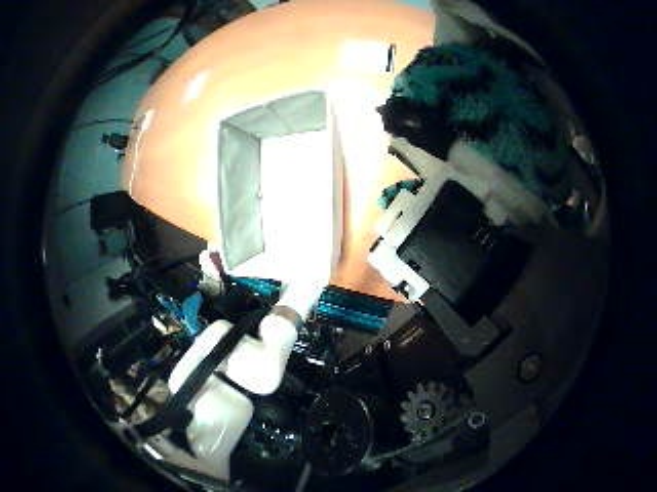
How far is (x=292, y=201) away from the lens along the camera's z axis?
0.393 m

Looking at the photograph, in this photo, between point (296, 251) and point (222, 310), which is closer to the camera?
point (296, 251)

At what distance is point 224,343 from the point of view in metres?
0.229

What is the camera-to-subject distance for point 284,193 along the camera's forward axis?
0.391 metres

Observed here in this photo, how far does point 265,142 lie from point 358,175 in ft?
0.884

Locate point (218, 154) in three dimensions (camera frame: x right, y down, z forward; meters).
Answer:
(-0.212, -0.175, 0.246)

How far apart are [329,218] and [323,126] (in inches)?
9.77

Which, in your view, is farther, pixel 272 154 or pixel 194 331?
pixel 194 331

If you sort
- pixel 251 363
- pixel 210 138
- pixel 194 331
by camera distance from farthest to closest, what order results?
pixel 194 331 > pixel 210 138 > pixel 251 363

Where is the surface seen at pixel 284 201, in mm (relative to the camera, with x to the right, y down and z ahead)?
(-105, -105, 397)

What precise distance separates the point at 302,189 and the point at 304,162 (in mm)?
68

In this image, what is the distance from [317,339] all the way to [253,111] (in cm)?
87.1

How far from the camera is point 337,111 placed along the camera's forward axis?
31.5 centimetres

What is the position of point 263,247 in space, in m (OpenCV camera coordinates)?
(-0.177, 0.017, 0.437)

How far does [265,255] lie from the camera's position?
0.407 meters

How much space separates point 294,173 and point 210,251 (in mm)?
1208

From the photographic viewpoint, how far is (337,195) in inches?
10.92

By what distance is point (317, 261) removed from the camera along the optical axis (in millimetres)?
360

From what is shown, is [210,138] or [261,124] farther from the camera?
[210,138]

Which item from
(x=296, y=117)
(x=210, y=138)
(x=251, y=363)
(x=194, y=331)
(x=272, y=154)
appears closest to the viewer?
(x=251, y=363)

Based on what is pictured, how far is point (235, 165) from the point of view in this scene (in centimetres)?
29.4

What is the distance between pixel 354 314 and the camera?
1.589ft

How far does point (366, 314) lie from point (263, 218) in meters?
0.446
